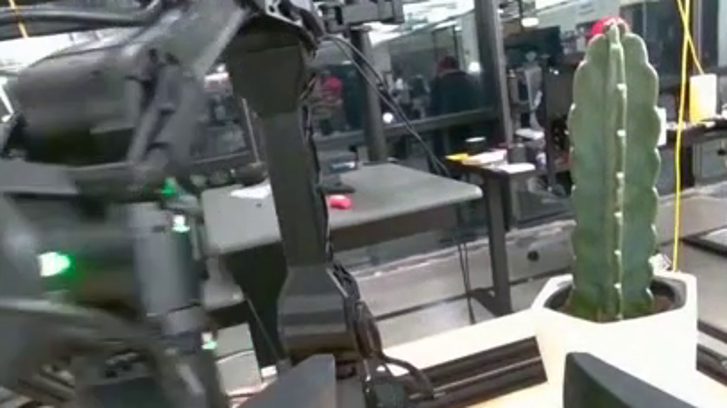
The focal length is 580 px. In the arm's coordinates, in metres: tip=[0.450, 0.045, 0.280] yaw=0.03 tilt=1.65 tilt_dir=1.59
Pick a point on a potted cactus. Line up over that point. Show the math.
Potted cactus: at (618, 154)
Going straight down, the gripper lands: below the image
Offset right in the image ~ 0.162 m
Offset up in the image ~ 0.362 m
Image right, in the arm's axes = (cos(yaw), sin(yaw)) = (cos(0.03), sin(0.03)) = (1.000, 0.030)
Image up, in the arm's axes = (-sin(yaw), cos(yaw)) = (-0.030, 1.000)
Move = offset right * image right + offset up * image up = 0.162 * (1.000, 0.030) + 0.362 * (-0.030, 1.000) = (0.151, 0.367) m
Goal = tip + move = (0.450, 0.045) + (0.151, 0.367) = (0.601, 0.412) m
Length of the move = sqrt(0.151**2 + 0.367**2) = 0.397 m
Lined up before moving (within 0.02 m)? 0.397 >= 0.02, so no
